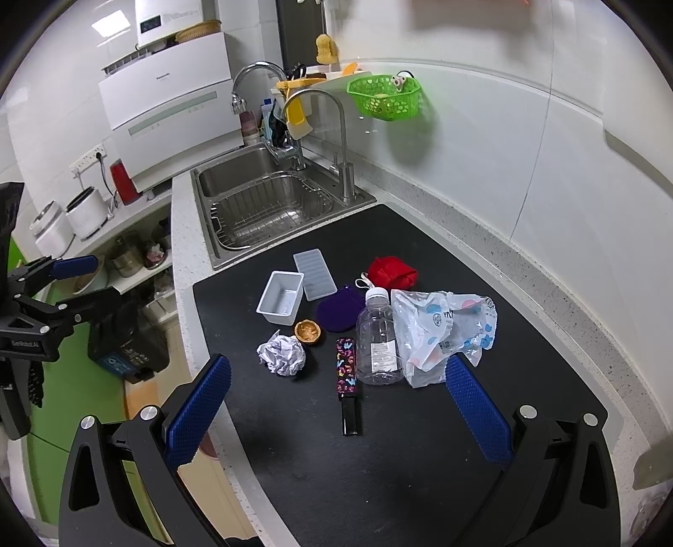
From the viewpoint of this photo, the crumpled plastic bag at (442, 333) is 28.2 cm away.
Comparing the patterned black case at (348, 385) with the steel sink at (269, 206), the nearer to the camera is the patterned black case.
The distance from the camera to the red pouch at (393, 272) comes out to 37.0 cm.
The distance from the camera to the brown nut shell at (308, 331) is 36.1 cm.
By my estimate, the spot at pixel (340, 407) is 29.3 cm from the camera.
